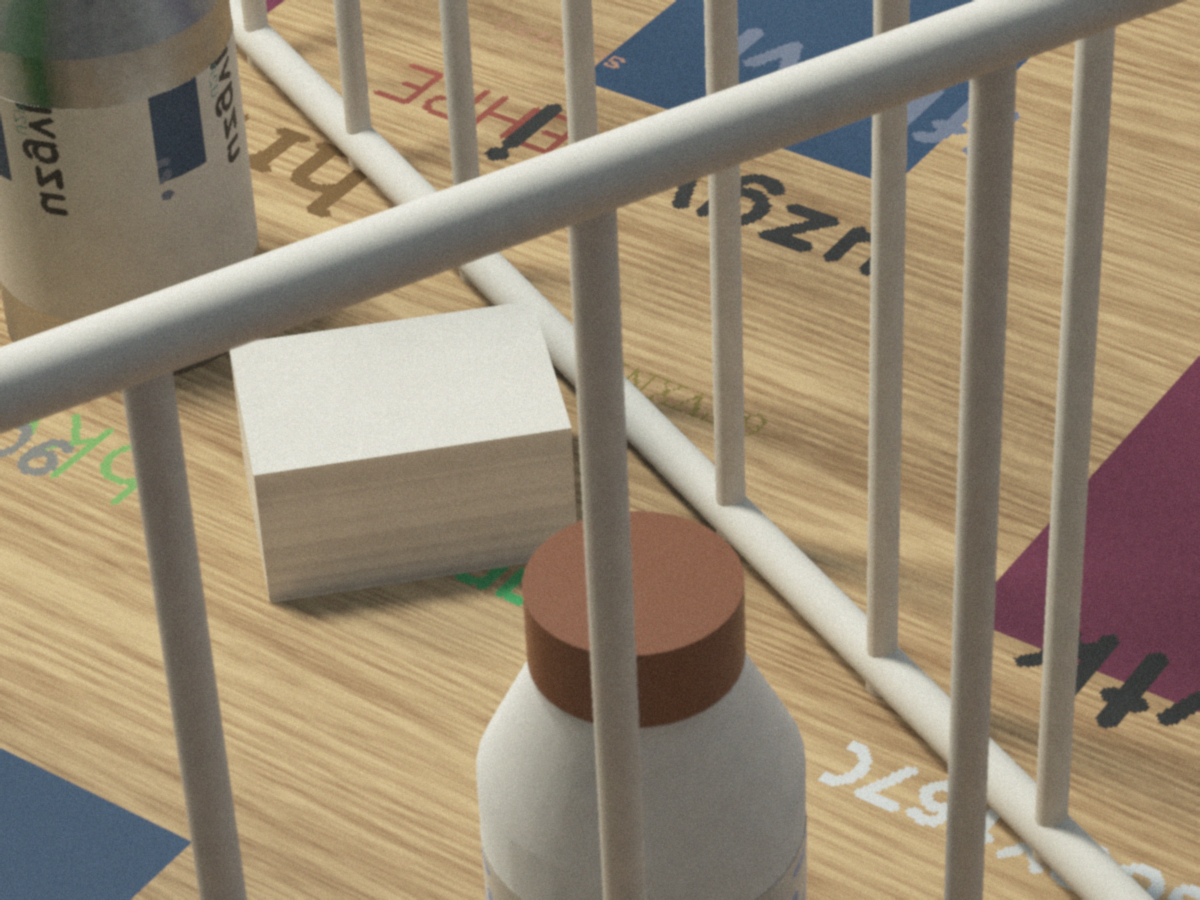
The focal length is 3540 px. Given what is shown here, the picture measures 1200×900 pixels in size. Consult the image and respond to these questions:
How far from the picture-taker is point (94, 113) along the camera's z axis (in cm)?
65.6

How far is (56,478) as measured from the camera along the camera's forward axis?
673 mm

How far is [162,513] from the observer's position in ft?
1.231

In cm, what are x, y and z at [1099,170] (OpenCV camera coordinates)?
(7.0, -3.9, 49.7)

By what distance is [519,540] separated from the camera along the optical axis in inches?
25.36

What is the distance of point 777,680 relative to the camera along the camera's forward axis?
62.0 cm

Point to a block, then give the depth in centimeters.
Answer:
(403, 449), 62.7 centimeters

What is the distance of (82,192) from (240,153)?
35 mm

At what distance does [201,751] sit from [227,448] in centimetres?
28.5

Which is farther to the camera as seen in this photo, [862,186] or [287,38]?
[287,38]

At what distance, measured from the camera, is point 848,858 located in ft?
1.920

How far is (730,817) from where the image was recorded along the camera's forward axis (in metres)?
0.481

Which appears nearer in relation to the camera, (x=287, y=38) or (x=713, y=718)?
(x=713, y=718)

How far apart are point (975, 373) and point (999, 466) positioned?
0.053 feet

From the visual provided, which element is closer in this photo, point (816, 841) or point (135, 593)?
point (816, 841)

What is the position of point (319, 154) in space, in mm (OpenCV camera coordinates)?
(-60, -63, 757)

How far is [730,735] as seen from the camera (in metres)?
0.480

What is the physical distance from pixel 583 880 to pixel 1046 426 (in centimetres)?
22.0
